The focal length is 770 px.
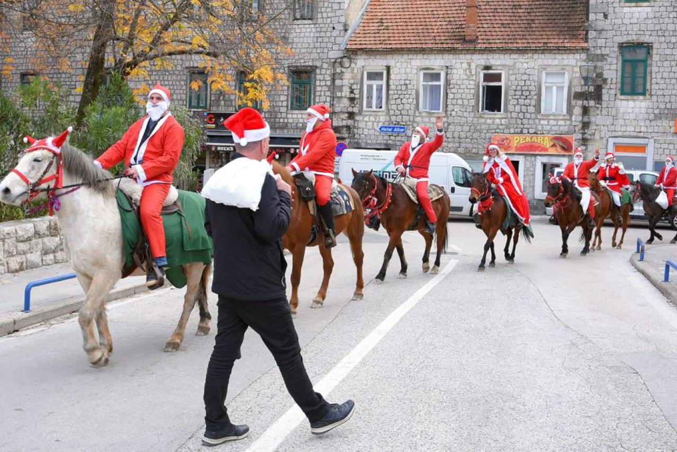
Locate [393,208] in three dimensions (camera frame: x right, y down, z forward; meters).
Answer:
(0.91, -0.29, 12.92)

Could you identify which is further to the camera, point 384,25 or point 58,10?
point 384,25

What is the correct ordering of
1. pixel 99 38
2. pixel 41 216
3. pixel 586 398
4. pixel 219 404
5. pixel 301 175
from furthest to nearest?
1. pixel 99 38
2. pixel 41 216
3. pixel 301 175
4. pixel 586 398
5. pixel 219 404

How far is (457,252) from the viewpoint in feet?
58.1

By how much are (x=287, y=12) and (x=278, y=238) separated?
27.4 m

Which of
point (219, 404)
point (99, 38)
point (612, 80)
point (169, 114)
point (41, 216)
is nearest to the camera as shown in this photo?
point (219, 404)

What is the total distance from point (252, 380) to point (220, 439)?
1606mm

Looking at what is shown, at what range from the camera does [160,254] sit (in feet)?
23.2

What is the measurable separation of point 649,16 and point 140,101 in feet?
78.5

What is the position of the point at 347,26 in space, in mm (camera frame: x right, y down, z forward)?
(403, -8940, 34656)

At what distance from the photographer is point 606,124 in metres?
32.6

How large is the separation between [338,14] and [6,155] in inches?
941

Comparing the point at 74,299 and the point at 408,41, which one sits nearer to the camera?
the point at 74,299

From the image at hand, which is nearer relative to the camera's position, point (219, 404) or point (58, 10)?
point (219, 404)

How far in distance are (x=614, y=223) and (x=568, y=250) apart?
110 inches

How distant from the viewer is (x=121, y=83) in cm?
1577

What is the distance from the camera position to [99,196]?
22.3ft

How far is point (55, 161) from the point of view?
6.59 metres

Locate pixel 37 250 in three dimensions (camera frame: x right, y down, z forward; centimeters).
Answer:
(-478, 39, 1228)

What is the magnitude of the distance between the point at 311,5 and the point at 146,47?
751 inches

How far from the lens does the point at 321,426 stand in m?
4.90

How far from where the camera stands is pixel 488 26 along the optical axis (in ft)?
111

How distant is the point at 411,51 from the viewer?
33.8 m
